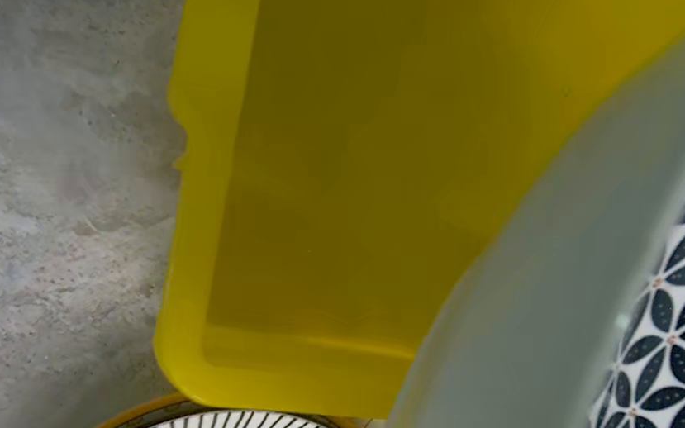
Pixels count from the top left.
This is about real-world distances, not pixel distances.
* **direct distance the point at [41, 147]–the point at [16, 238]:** 36 millimetres
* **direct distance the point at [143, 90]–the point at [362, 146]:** 103 millimetres
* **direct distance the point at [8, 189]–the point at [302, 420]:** 148 millimetres
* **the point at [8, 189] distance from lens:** 228 millimetres
